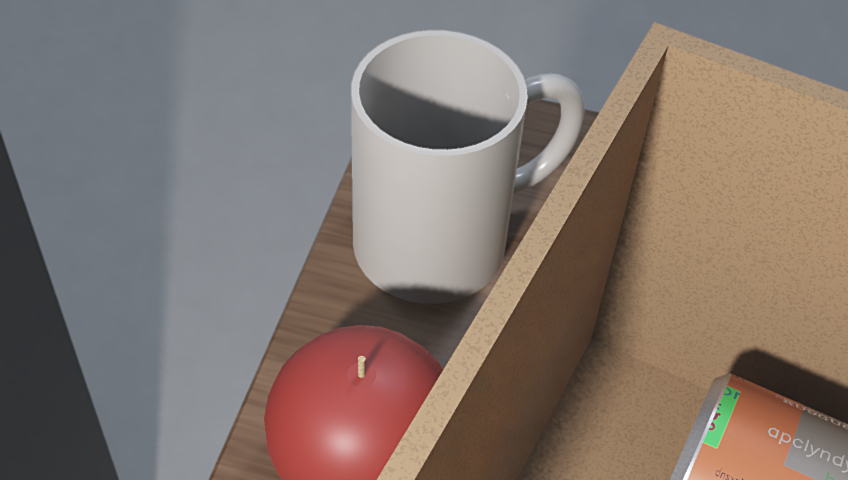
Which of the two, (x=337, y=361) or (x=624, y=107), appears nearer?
(x=624, y=107)

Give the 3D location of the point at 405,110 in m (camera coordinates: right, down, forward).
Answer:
(-0.008, -0.056, 0.524)

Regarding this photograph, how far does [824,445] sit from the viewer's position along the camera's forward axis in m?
0.405

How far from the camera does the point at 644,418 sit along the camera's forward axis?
1.618 ft

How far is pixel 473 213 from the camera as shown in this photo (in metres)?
0.485

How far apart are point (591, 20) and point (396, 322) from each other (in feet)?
4.833

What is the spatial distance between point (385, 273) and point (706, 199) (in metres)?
0.152

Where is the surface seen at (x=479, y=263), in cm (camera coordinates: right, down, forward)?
(2.4, 1.0, 51.6)

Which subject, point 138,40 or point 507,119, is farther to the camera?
point 138,40

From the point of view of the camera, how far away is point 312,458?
0.422 meters

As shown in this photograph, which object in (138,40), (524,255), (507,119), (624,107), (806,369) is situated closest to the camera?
(524,255)

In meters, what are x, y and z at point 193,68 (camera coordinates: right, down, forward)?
(-0.344, -0.256, 1.817)

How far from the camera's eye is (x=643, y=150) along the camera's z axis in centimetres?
42.3

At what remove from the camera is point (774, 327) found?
45.6cm

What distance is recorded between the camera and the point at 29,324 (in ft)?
2.914

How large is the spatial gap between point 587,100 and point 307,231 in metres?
0.477

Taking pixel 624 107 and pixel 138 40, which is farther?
pixel 138 40

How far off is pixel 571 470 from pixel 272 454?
0.392 ft

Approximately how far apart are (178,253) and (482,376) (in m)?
1.330

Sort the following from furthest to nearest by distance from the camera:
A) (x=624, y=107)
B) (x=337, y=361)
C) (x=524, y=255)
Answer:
1. (x=337, y=361)
2. (x=624, y=107)
3. (x=524, y=255)

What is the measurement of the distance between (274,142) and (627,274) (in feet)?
4.259

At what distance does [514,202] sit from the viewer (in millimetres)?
565

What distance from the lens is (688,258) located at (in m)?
0.452
